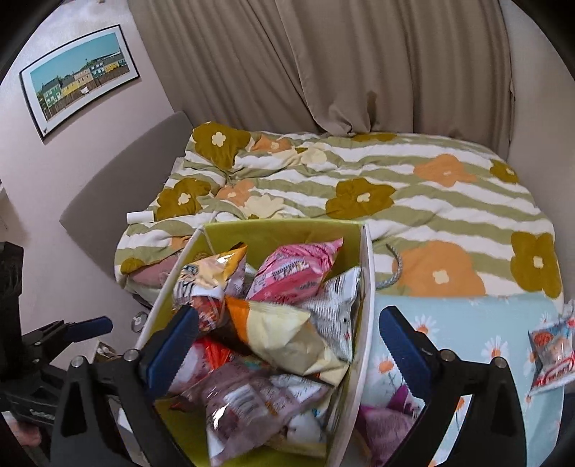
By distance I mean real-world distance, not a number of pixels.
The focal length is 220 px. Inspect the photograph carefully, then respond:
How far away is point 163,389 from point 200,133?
1.171 m

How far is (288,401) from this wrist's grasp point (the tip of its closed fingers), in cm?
10.2

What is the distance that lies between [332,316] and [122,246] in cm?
92.0

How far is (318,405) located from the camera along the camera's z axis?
7.44 inches

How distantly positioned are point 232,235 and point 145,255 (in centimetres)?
60.0

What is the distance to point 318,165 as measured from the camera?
905mm

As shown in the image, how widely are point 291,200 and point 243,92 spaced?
89.7 centimetres

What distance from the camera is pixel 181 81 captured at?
1.030 meters

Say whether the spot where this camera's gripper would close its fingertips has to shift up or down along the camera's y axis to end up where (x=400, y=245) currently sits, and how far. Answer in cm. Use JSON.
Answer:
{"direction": "up", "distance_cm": 3.5}

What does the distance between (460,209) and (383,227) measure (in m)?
0.325

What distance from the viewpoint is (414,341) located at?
0.076 meters

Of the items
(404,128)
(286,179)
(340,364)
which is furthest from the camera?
(404,128)

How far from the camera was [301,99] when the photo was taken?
1.068 metres

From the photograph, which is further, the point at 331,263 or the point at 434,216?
the point at 434,216

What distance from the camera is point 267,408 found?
5.86 inches

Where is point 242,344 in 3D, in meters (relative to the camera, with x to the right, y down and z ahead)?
(-0.055, 0.120, 0.244)

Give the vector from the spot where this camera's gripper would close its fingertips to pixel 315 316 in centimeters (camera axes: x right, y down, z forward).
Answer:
(2.9, 4.2, 10.7)

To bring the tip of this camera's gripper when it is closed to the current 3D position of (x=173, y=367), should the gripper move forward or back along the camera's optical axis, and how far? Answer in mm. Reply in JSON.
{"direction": "back", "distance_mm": 53}

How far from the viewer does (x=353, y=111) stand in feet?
3.304

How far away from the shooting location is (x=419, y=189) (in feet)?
2.161

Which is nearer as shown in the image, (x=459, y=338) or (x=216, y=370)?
(x=216, y=370)

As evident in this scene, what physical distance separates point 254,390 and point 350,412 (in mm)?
83

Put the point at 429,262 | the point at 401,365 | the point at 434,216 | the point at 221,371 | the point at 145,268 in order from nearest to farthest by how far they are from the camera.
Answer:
1. the point at 401,365
2. the point at 221,371
3. the point at 429,262
4. the point at 434,216
5. the point at 145,268

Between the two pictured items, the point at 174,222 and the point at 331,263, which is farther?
the point at 174,222

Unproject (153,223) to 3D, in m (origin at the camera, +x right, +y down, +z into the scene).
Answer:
(-0.568, -0.091, 0.807)

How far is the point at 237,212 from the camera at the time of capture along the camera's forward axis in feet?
2.546

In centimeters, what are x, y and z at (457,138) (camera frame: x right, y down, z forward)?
(99.3, -62.8, 89.1)
